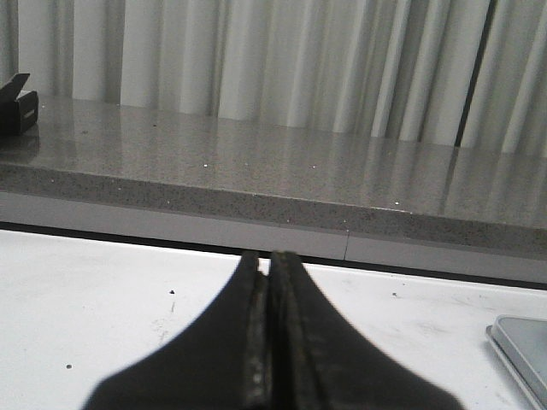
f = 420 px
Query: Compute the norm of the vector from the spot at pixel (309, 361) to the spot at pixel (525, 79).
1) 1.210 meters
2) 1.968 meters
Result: 1)
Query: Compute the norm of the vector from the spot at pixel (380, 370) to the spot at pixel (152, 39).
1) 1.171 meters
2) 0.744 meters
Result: 1)
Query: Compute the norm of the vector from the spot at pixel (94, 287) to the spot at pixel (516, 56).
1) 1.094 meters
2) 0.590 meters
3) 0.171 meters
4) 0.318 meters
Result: 1)
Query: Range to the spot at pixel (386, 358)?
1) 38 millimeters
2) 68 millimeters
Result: 2)
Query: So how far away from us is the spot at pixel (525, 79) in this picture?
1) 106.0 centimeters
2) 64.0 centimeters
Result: 1)
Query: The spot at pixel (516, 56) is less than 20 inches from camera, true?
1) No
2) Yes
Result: 1)
